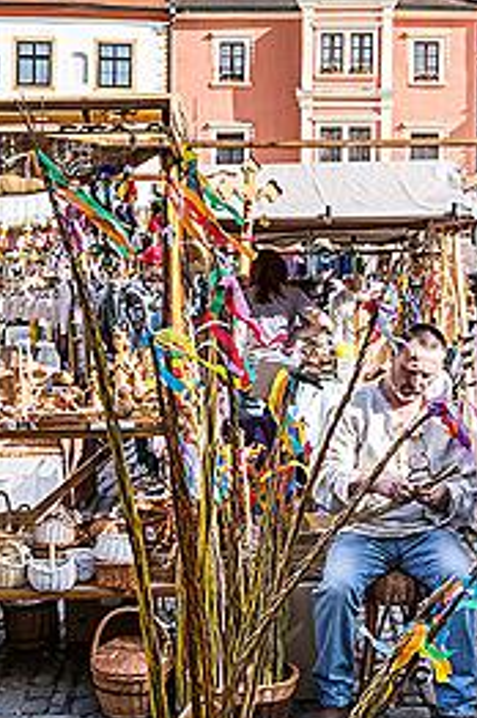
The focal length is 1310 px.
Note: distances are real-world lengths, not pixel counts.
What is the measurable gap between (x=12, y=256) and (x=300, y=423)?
19.0ft

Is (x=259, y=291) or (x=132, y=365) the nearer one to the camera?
(x=132, y=365)

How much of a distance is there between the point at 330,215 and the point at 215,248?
26.6 feet

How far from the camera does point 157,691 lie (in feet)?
8.40

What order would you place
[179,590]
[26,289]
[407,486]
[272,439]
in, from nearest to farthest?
[179,590] → [272,439] → [407,486] → [26,289]

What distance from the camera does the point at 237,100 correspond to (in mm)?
33233

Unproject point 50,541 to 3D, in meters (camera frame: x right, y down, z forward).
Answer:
(-0.72, 0.70, 4.99)

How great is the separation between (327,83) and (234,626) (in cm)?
3130

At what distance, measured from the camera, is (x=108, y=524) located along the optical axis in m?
5.24

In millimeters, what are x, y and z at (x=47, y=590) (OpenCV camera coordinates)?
(-714, 868, 4866)

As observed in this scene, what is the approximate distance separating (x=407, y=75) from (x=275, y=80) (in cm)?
327

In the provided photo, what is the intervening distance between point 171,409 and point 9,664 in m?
3.22

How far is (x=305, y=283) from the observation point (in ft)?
40.2

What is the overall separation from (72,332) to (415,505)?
361 cm

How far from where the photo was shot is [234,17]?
3294 cm

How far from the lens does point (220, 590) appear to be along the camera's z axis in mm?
2521

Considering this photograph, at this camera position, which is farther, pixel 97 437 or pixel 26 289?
pixel 26 289

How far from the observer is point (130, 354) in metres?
6.34

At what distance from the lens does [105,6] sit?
3300 cm

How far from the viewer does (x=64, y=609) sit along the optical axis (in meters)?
5.47

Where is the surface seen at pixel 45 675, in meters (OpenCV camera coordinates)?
(-0.77, 1.26, 5.15)

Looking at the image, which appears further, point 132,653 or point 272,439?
point 132,653

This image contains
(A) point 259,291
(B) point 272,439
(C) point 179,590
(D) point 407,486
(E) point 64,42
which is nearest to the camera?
(C) point 179,590
